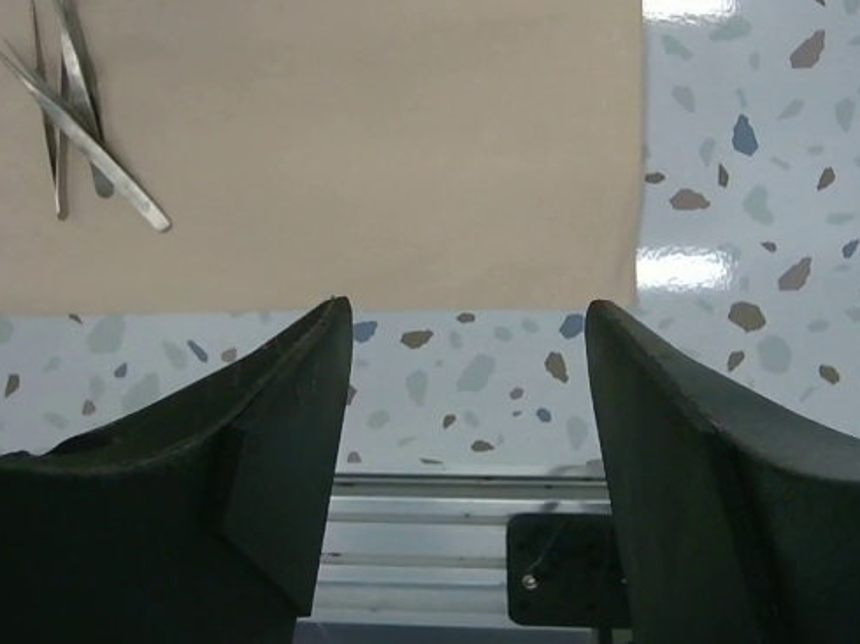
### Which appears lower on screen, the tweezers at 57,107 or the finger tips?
the finger tips

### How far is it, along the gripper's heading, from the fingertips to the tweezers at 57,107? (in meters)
0.207 meters

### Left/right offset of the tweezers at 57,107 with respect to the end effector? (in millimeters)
224 millimeters left

